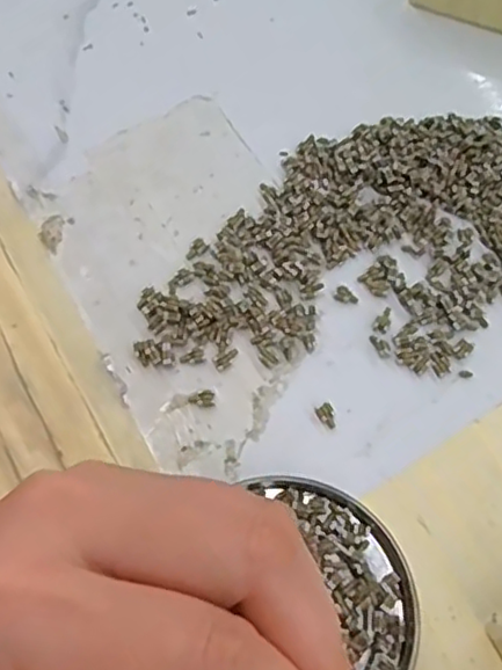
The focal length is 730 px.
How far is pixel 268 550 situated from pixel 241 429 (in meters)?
0.107

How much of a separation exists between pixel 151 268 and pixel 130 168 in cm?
4.3

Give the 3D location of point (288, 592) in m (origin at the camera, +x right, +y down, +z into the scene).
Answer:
(0.007, 0.048, 0.137)

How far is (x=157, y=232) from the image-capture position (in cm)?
27.1

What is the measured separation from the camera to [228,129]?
0.950 feet

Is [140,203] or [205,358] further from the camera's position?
[140,203]

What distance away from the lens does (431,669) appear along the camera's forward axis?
217 mm

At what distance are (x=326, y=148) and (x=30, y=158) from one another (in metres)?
0.112

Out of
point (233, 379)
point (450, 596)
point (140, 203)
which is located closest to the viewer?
point (450, 596)

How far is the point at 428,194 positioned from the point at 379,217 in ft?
0.069

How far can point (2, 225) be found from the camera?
0.267 m

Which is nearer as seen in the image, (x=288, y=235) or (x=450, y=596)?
(x=450, y=596)

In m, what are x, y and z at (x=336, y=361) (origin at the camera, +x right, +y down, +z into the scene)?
(0.030, 0.009, 0.255)

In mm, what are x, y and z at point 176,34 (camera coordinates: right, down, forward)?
(-30, -124, 306)

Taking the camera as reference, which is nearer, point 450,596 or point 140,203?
point 450,596

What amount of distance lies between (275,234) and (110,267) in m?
0.060

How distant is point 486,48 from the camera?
0.310 m

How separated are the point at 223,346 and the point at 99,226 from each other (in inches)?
2.60

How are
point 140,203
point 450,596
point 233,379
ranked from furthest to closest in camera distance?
point 140,203 → point 233,379 → point 450,596

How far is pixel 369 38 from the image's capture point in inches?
12.26

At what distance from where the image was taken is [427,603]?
0.224m

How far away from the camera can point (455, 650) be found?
0.221 m

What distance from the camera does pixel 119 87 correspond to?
0.965 feet
